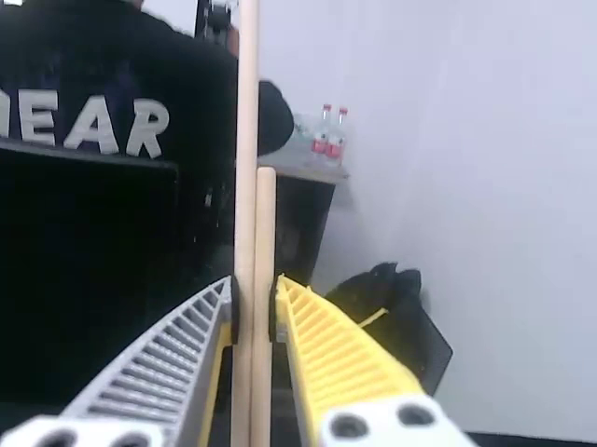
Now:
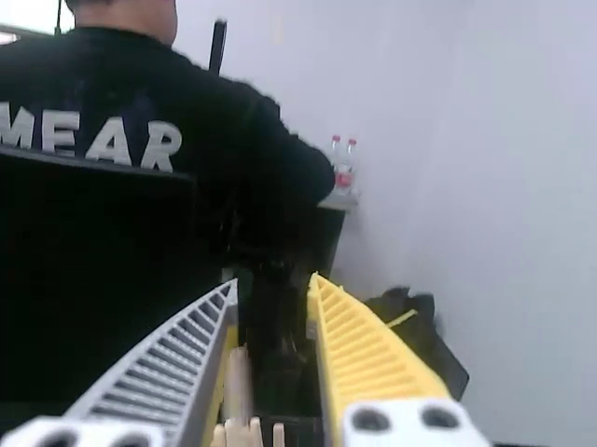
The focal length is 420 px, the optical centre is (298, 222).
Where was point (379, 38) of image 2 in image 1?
out of view
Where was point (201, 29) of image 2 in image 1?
out of view
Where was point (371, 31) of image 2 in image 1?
out of view
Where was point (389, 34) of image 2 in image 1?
out of view
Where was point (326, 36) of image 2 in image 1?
out of view
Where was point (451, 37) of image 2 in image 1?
out of view
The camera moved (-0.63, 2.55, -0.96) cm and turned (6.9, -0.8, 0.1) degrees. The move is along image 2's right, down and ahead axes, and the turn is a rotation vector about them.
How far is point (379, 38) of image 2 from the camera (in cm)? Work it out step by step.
Match in image 1: out of view, so can't triangulate
Estimated depth ~ 106.9 cm
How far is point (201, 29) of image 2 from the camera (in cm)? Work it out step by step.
Match in image 1: out of view, so can't triangulate
Estimated depth ~ 105.1 cm
